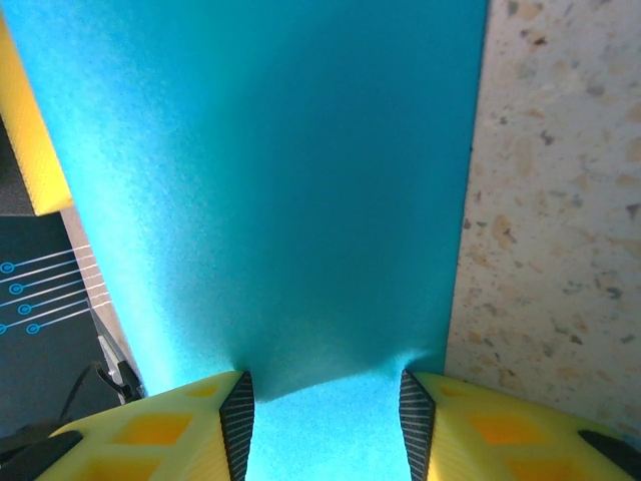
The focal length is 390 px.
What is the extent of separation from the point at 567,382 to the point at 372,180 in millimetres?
49

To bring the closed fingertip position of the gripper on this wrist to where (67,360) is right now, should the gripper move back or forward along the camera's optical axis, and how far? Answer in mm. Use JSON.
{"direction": "forward", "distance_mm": 571}

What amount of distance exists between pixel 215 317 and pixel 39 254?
662 mm

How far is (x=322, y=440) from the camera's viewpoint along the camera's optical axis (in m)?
0.10

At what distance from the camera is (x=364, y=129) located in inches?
2.82

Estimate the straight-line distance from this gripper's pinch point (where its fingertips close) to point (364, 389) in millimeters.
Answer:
9

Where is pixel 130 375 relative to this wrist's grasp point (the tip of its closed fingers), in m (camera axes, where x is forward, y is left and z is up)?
(0.409, 0.248, -0.134)

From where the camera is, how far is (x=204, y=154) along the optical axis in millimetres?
78

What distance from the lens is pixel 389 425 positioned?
3.81 inches

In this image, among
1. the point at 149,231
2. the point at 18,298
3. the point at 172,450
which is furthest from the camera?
the point at 18,298

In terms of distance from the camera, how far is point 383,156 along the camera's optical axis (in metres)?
0.07

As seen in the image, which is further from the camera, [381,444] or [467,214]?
[381,444]

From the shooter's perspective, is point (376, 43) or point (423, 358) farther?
point (423, 358)

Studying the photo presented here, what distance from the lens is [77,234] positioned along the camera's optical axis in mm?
534

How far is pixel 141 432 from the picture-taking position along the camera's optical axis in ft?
0.22

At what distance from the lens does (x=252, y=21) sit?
0.221 feet

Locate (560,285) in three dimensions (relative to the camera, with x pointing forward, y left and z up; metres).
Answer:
(0.062, -0.038, -0.006)

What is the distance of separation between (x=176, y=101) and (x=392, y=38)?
41 millimetres

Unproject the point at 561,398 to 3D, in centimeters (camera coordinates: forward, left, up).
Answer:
(6.7, -4.2, -2.7)

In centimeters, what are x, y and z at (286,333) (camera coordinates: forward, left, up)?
(9.3, 0.8, -2.1)

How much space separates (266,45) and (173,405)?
67mm

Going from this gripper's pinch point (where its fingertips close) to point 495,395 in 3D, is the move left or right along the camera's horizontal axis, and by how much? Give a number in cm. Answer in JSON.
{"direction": "right", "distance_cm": 3.2}

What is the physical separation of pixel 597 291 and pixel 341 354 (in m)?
0.05

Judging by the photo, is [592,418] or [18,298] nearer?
[592,418]

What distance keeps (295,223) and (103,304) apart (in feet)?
1.75

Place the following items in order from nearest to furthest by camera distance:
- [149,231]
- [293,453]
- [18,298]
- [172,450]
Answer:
1. [172,450]
2. [149,231]
3. [293,453]
4. [18,298]

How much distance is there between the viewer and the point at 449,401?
0.07 meters
